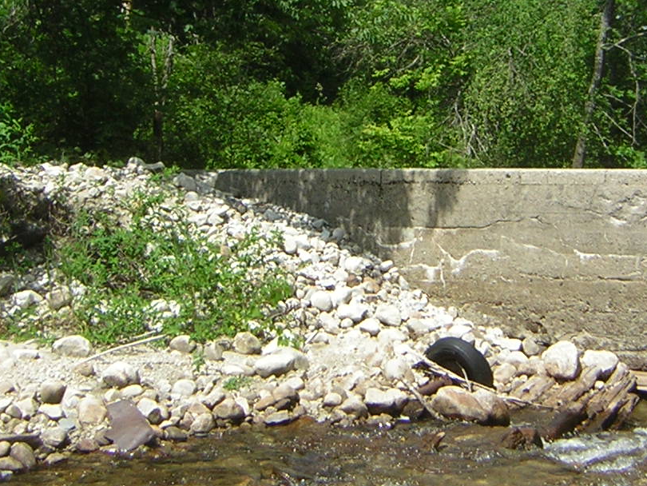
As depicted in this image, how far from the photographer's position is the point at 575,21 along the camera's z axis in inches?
503

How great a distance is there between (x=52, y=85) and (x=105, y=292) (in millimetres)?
3308

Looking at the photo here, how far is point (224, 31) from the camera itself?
38.2 ft

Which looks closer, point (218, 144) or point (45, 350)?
point (45, 350)

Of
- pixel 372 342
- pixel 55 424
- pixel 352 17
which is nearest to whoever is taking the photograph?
pixel 55 424

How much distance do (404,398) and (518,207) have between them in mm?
2054

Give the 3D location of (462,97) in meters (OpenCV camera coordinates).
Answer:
(1.63, -1.71, 11.93)

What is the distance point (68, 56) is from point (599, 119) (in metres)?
6.82

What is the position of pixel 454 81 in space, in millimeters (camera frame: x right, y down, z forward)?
(1575, -1932, 12198)

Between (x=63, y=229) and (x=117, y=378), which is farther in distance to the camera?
(x=63, y=229)

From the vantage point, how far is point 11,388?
22.3 ft

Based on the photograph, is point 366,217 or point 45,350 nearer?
point 45,350

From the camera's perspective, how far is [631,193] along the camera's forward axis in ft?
25.4

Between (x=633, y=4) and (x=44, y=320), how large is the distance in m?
9.82

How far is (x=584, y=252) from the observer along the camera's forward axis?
314 inches

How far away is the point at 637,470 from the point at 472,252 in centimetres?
294

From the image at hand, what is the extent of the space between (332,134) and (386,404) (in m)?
5.27

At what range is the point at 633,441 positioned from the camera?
21.3ft

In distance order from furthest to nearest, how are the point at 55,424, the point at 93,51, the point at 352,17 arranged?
the point at 352,17
the point at 93,51
the point at 55,424

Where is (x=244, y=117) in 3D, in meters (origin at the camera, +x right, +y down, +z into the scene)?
(-0.89, -1.42, 11.78)

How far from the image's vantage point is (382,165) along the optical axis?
11.1 m

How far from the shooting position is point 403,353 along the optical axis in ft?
25.5

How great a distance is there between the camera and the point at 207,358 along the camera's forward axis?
7.51 m
